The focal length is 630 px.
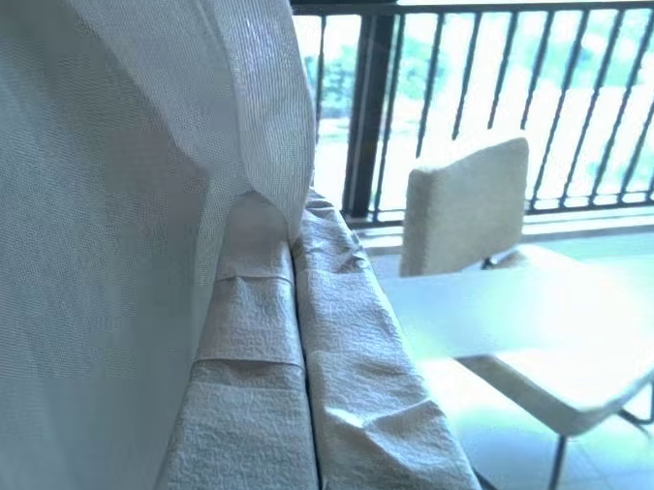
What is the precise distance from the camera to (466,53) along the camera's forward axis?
2.14m

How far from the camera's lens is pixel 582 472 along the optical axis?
1918mm

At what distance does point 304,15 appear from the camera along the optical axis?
6.281 ft

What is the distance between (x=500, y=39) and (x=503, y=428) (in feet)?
4.01

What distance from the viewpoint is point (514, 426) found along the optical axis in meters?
2.04

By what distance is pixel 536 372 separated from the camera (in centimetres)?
162.3

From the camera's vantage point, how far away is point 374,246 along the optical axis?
2184 mm

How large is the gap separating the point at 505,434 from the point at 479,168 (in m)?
0.80

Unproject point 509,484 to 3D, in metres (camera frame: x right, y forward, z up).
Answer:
(0.490, 1.856, -0.666)

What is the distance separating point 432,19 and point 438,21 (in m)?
0.02

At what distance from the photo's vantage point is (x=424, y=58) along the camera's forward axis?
2.11 metres

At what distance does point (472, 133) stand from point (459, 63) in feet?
0.87

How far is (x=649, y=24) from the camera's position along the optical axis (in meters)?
2.32

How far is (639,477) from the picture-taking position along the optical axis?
1.93 meters

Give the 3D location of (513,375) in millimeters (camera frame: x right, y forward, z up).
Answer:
(434, 1604, -314)

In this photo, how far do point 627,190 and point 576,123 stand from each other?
44.9 cm

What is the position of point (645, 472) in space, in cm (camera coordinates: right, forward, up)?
(88.1, 194.8, -64.1)
